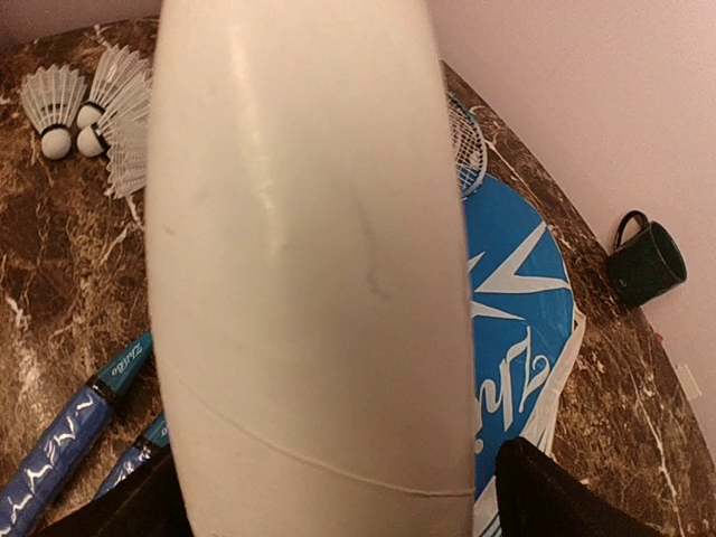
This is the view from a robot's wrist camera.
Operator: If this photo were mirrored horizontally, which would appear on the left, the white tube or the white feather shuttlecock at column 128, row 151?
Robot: the white tube
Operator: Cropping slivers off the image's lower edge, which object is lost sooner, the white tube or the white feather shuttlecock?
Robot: the white tube
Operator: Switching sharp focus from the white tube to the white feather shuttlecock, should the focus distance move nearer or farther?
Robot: farther
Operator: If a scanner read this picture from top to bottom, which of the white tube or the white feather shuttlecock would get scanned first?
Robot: the white feather shuttlecock
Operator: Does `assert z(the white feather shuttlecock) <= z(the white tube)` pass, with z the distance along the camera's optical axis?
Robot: no
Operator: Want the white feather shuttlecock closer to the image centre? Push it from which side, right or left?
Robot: left
